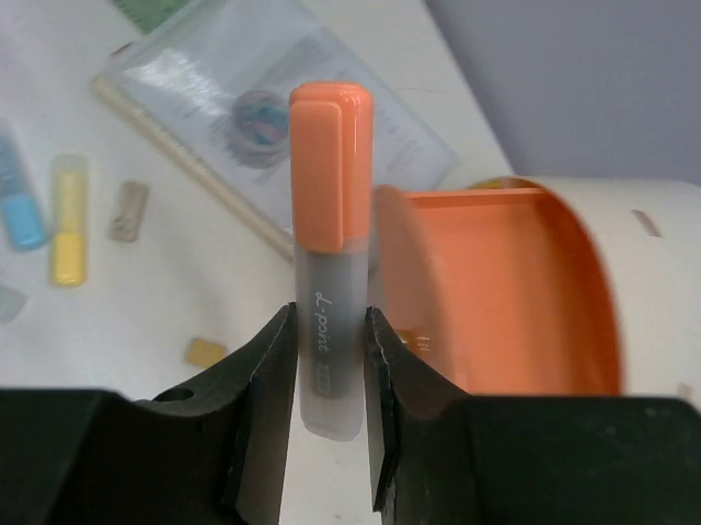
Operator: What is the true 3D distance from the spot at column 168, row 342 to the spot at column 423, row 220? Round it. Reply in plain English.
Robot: Looks like 27 cm.
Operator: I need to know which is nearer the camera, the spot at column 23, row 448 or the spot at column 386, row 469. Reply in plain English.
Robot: The spot at column 23, row 448, by the look of it.
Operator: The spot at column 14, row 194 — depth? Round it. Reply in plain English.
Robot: It's roughly 38 cm from the lens.
